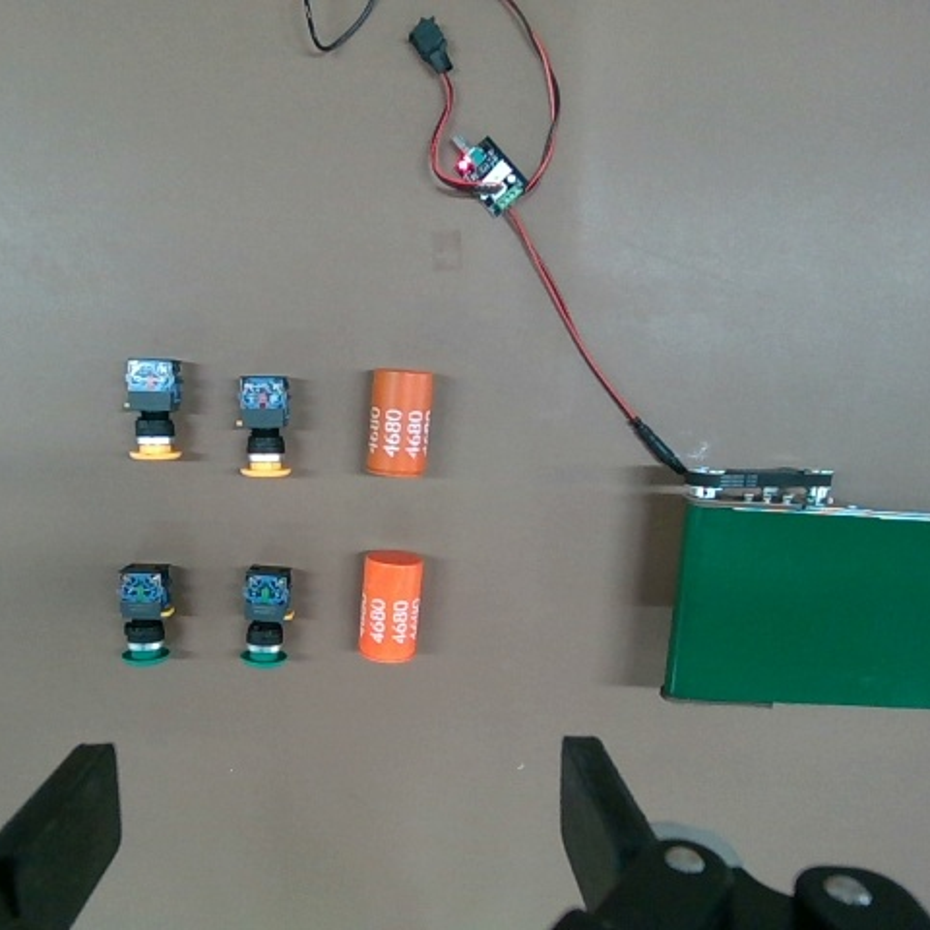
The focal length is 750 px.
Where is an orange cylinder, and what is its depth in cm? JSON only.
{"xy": [392, 572], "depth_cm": 57.9}
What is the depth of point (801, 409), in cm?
60.0
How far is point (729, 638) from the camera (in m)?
0.560
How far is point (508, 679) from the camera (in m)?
0.640
